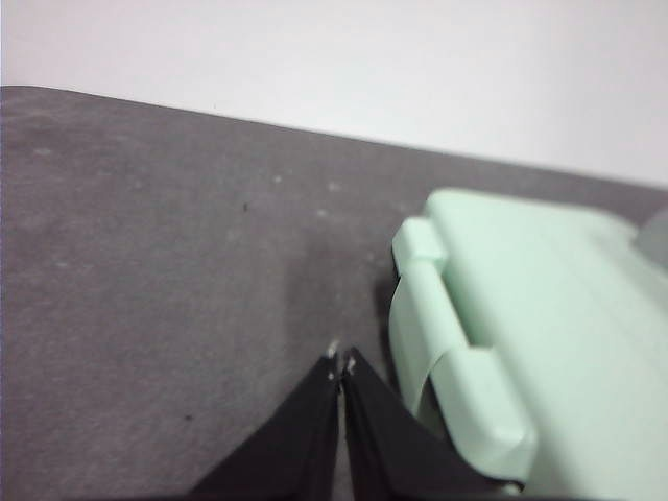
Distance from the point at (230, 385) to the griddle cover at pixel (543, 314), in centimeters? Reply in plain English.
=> A string stretched from the griddle cover at pixel (543, 314) to the point at (230, 385) would measure 17 cm.
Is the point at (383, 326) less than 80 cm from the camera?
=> yes
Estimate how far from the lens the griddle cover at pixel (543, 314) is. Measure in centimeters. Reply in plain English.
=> Relative to the camera, the griddle cover at pixel (543, 314) sits at a depth of 23 cm.
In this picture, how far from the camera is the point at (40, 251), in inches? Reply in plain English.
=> The camera is separated from the point at (40, 251) by 13 in.
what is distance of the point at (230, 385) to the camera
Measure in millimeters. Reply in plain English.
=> Along the camera's viewing axis, the point at (230, 385) is 268 mm out.
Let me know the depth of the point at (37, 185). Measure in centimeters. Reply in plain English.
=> In camera coordinates, the point at (37, 185) has a depth of 41 cm.
